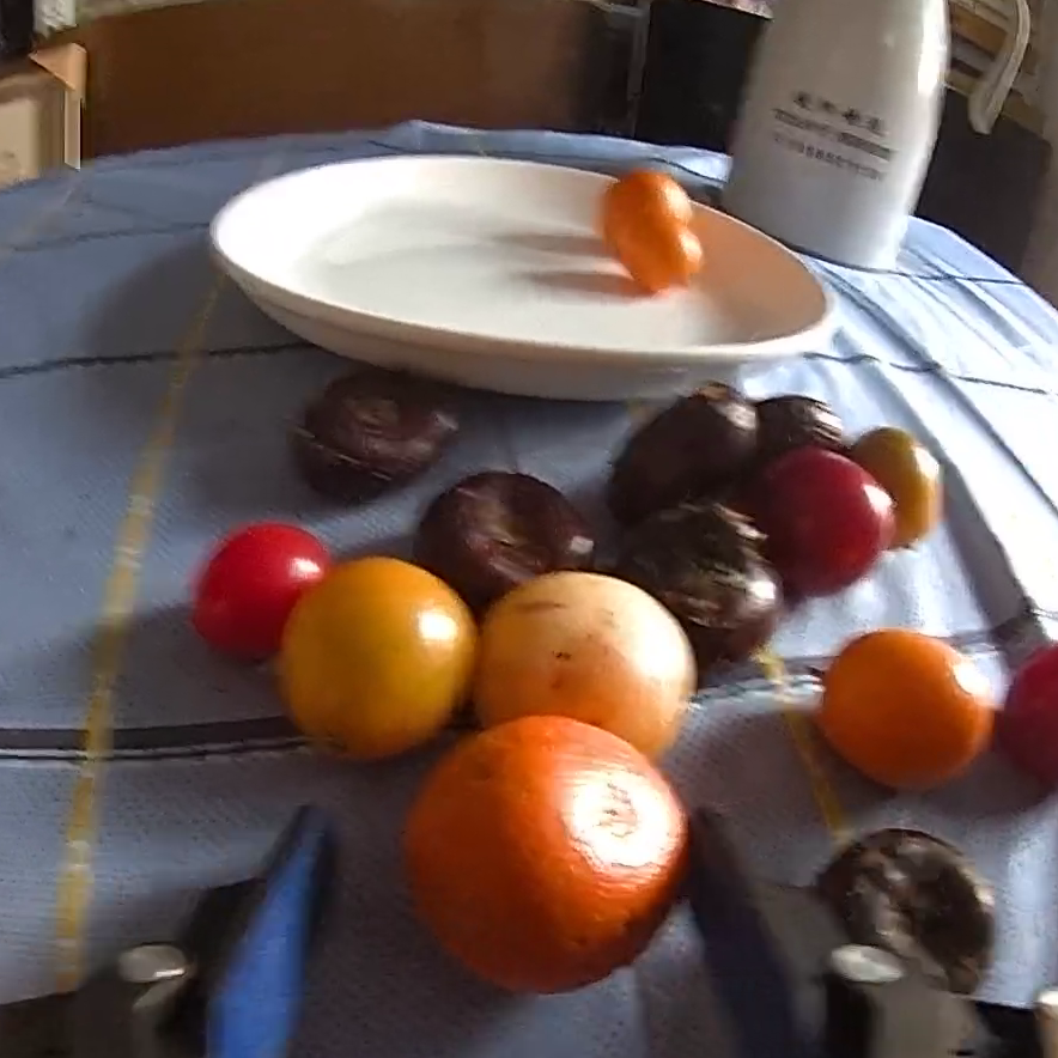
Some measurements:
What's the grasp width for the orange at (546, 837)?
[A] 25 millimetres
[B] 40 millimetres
B

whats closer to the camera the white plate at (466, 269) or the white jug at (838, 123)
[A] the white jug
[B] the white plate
B

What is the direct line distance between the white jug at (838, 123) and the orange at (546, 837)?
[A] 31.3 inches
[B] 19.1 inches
B

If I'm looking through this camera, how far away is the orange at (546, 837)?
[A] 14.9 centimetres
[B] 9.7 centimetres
B

